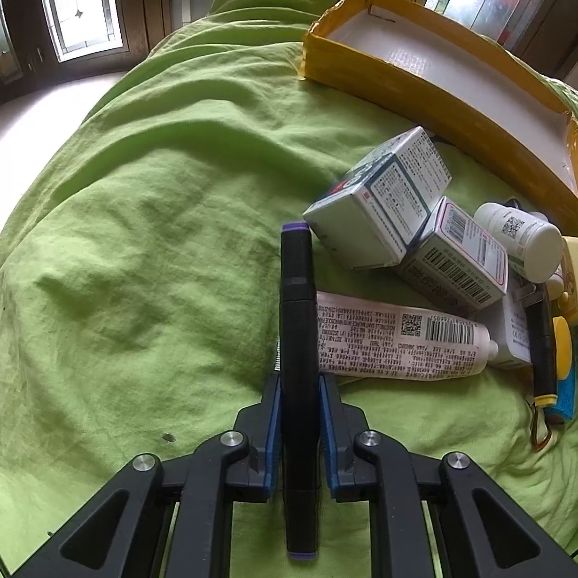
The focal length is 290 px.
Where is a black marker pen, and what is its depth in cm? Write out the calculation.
Pixel: (298, 357)
Opposite edges: (281, 390), (319, 390)
Apparent size = 319 − 281 = 38 px
Actual size ≈ 1.4 cm
Distance from the camera = focal length × actual size ÷ apparent size = 290 × 1.4 ÷ 38 = 10.7 cm
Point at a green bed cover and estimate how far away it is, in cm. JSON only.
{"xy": [125, 244], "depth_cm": 10.2}
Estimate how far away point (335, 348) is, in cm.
11.2
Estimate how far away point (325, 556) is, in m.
0.089
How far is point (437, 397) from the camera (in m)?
0.118
